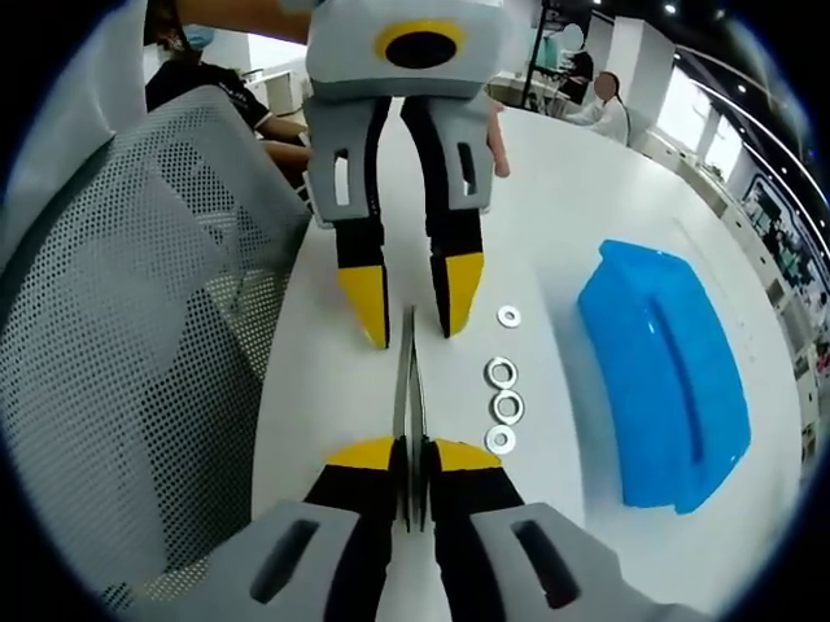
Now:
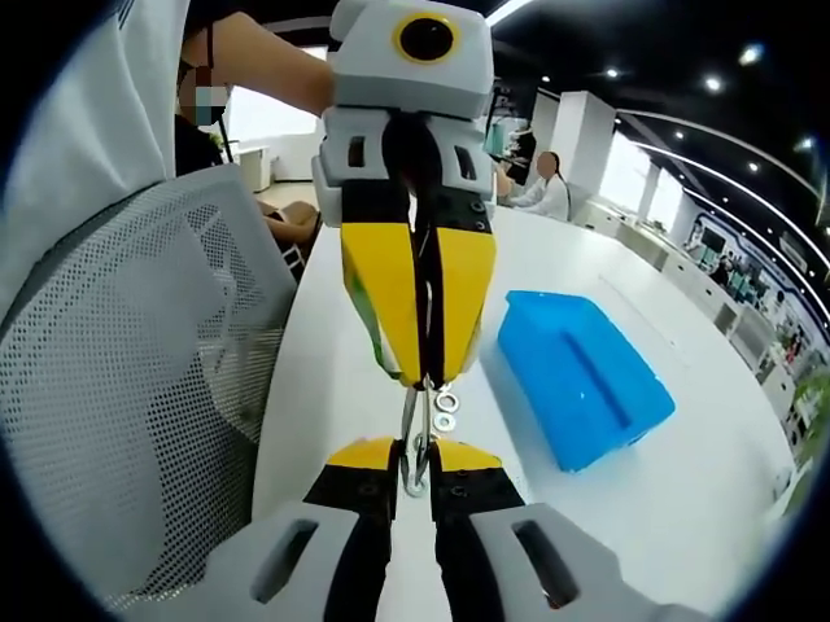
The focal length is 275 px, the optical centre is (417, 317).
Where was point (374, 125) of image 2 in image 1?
moved
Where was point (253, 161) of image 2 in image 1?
[281, 85]
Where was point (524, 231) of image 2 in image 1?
[592, 151]
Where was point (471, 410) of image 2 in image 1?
[539, 410]
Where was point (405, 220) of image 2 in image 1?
moved
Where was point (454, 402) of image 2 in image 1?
[518, 399]
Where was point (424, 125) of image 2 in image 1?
moved
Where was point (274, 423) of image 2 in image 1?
[275, 428]
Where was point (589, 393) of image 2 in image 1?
[669, 383]
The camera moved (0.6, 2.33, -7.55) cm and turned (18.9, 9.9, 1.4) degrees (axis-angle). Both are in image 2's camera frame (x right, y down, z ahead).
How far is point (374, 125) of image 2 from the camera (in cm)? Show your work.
Match in image 1: it moved, so can't triangulate
Depth ~ 10.0 cm
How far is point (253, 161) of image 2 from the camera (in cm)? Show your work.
Match in image 1: (281, 85)
Lens distortion: too large to triangulate
Depth ~ 304.6 cm
